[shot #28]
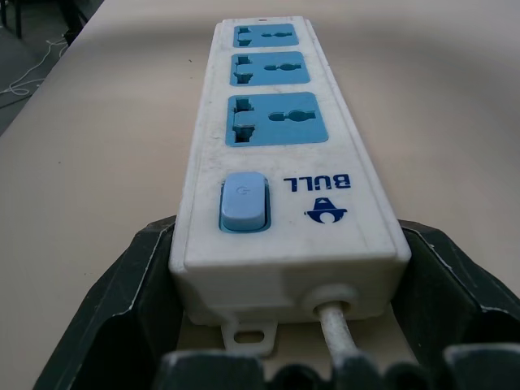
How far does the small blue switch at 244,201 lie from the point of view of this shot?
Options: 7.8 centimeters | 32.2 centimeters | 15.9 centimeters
7.8 centimeters
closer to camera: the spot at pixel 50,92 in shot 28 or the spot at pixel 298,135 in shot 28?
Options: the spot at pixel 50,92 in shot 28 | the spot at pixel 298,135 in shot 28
the spot at pixel 298,135 in shot 28
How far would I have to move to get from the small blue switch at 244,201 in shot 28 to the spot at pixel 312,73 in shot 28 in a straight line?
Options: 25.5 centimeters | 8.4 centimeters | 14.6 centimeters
8.4 centimeters
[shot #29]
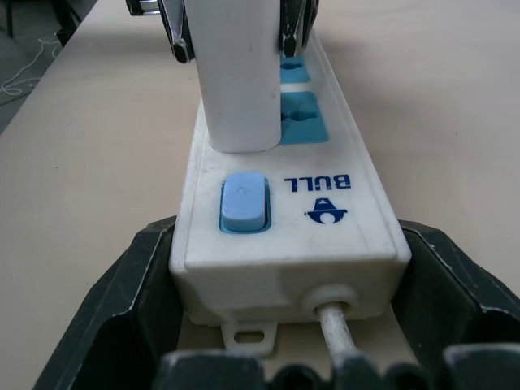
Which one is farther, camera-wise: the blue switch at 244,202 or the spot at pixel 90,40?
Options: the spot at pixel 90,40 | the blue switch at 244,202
the spot at pixel 90,40
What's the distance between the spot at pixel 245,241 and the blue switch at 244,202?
1.0 centimeters.
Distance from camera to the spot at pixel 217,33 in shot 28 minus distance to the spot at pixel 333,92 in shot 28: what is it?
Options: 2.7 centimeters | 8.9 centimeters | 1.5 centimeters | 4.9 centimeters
4.9 centimeters
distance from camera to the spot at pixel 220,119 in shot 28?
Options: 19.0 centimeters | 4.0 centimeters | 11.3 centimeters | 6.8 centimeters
11.3 centimeters
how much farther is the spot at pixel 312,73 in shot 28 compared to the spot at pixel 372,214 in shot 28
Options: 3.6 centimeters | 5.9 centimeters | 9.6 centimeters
5.9 centimeters
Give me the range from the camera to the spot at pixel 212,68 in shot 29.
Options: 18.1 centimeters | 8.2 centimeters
8.2 centimeters
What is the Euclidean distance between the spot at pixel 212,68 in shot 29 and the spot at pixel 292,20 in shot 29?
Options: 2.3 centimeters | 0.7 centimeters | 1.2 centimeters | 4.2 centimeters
2.3 centimeters
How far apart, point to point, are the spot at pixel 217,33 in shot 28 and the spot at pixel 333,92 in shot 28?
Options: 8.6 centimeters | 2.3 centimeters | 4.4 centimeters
8.6 centimeters
